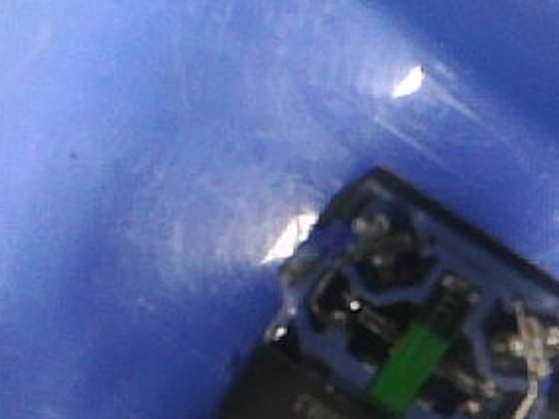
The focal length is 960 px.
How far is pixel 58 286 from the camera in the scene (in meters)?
0.15

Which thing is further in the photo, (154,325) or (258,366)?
(154,325)

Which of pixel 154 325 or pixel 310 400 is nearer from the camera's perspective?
pixel 310 400

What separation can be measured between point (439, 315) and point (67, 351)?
0.06 meters

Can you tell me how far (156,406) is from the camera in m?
0.14

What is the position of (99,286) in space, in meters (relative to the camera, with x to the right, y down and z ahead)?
(-0.027, 0.012, 0.145)

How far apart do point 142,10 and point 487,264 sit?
0.07 meters

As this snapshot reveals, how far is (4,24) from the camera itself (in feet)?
0.48

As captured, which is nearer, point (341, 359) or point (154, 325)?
point (341, 359)

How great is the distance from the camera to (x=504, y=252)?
0.437 ft

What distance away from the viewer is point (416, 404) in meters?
0.11

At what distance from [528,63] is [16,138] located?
0.07 metres

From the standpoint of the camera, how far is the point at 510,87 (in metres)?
0.13

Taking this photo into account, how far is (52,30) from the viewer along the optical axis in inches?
5.71

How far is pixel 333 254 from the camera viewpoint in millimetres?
115

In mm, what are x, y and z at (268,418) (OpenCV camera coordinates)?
(-1, 24, 112)

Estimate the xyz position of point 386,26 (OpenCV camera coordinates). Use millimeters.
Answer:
(15, -26, 137)

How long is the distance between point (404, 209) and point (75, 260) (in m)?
0.06

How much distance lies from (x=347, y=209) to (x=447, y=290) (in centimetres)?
1.9

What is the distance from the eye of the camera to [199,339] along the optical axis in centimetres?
14.2

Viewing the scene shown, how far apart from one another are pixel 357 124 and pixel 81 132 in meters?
0.04
